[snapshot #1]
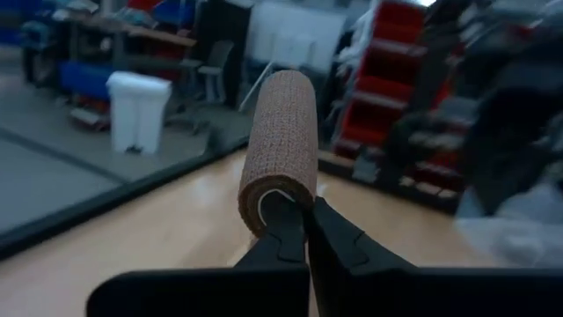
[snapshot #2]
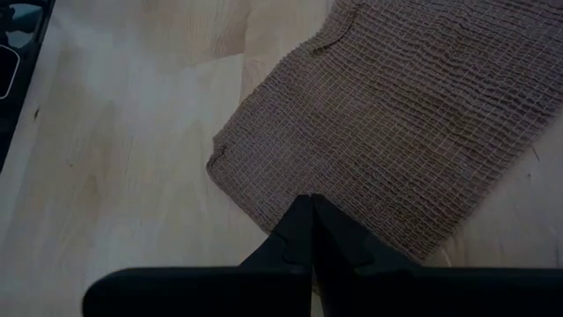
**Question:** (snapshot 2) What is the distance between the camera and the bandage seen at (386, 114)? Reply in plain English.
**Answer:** Approximately 0.11 m.

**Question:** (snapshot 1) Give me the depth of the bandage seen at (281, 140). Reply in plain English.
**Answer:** About 0.12 m.

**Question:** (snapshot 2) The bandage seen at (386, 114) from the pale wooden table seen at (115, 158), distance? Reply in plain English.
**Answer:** That's roughly 0.15 m.

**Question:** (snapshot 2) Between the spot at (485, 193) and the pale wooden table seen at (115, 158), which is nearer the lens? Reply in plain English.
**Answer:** Looks like the spot at (485, 193).

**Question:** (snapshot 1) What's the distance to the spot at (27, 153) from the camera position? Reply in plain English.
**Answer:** Looks like 2.07 m.

